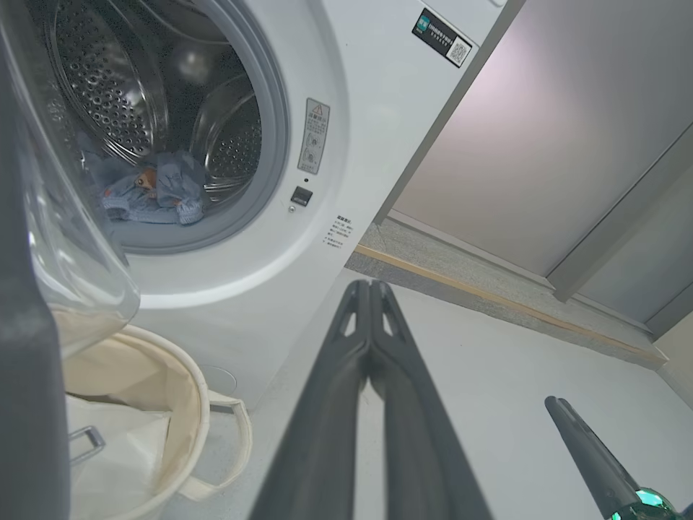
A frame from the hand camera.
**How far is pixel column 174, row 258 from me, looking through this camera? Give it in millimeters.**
494 millimeters.

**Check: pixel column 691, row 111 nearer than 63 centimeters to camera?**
No.

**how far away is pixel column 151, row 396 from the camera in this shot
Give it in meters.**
0.559 meters.

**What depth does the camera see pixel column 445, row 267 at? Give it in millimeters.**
1468 millimeters.

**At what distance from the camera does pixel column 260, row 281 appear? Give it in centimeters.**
50.9 centimeters.

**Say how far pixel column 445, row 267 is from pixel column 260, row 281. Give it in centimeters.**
110.0 centimeters.

